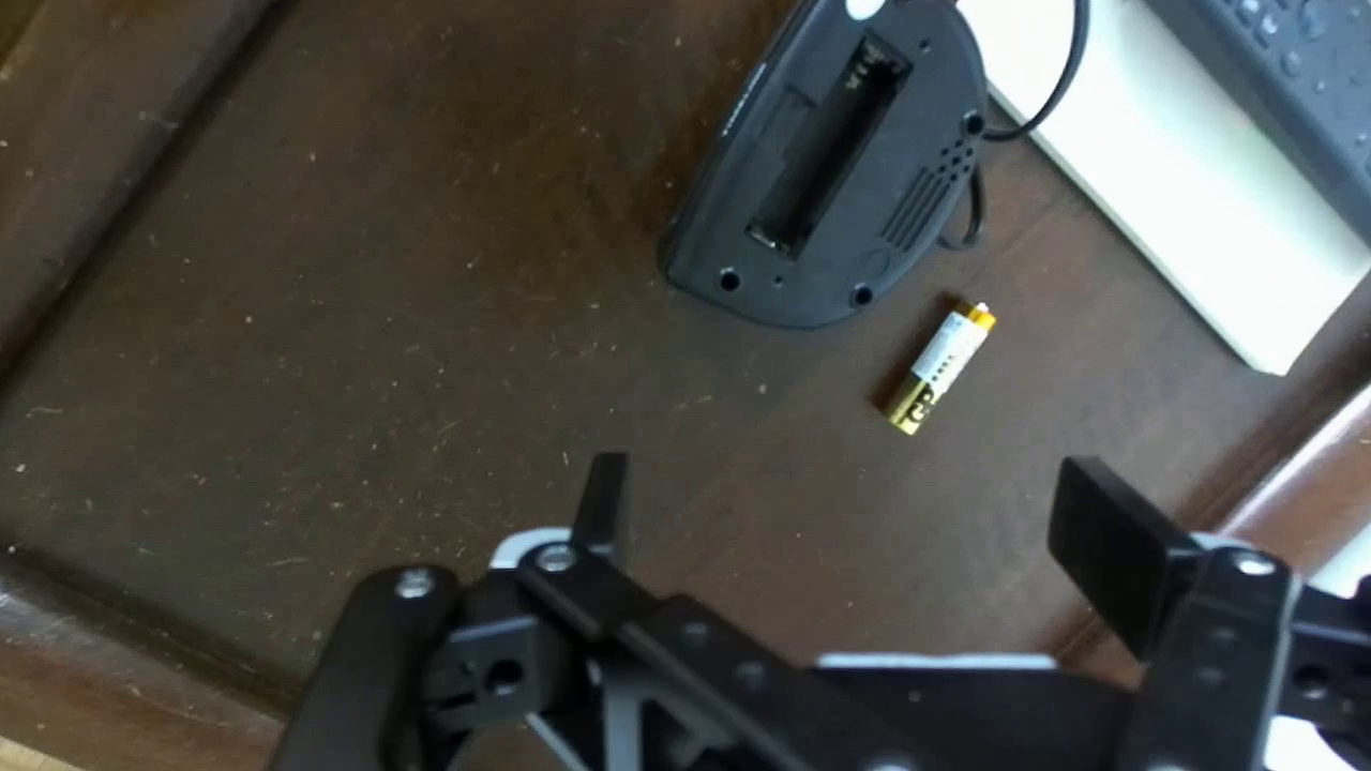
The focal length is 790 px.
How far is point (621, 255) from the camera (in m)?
0.24
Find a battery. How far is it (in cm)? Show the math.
Position in the image: (940, 368)
Edge pixels: (896, 426), (982, 303)
Span in the image = √((982 - 896)² + (426 - 303)²) = 150 px
Real span ≈ 5.0 cm
Depth = focal length · real span / span in the image = 790 · 5.0 / 150 = 26.3 cm
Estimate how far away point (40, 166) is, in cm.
19.1
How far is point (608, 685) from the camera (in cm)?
9.5
